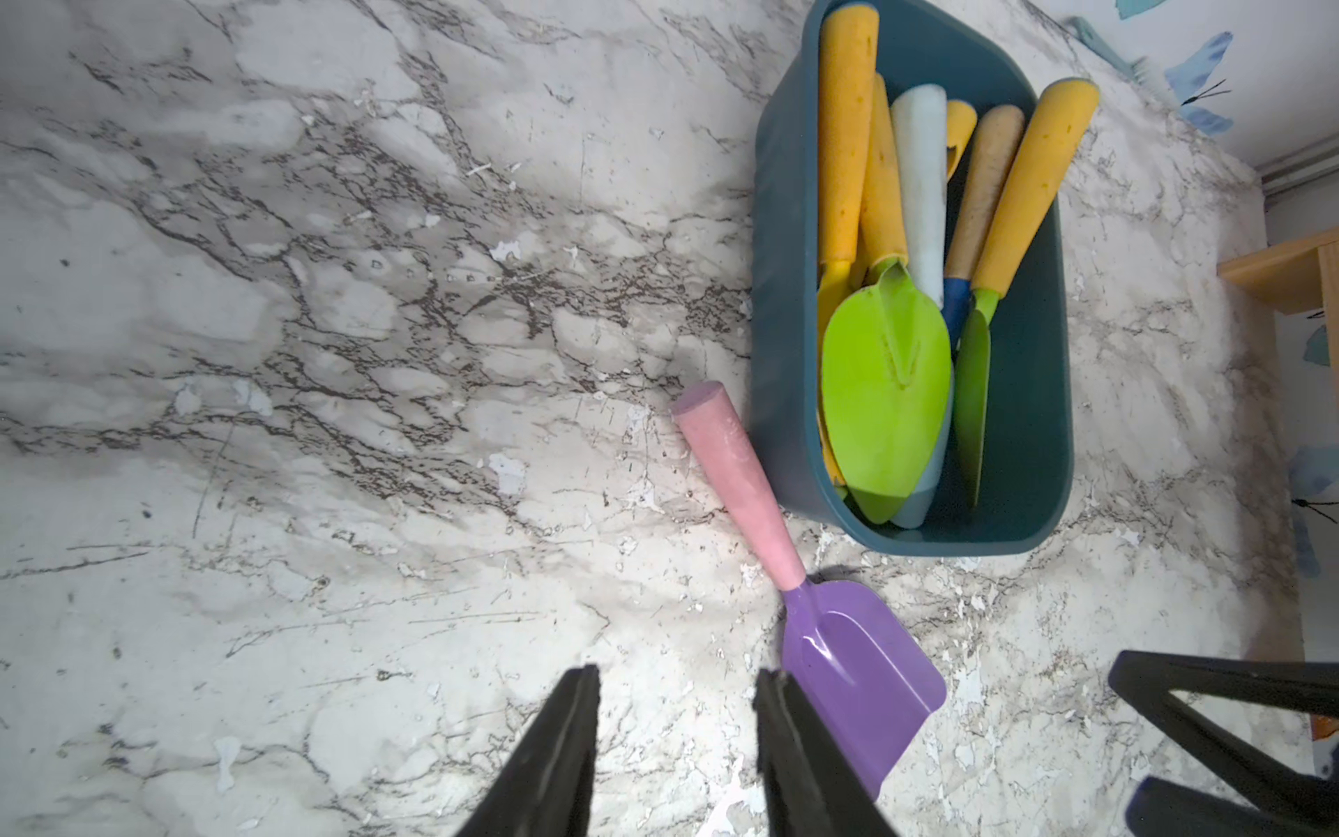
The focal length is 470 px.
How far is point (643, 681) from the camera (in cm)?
20.8
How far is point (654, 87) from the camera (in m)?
0.238
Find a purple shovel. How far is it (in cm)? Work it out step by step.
Location: (872, 684)
Endpoints: (679, 398), (909, 742)
Apparent size = √((909 − 679)² + (742 − 398)²) = 414 px
Real size ≈ 19.5 cm
Distance from the camera = focal length × real size ÷ apparent size = 470 × 19.5 ÷ 414 = 22.1 cm
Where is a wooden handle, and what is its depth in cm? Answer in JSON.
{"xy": [1001, 123], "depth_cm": 24.9}
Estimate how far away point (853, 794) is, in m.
0.062
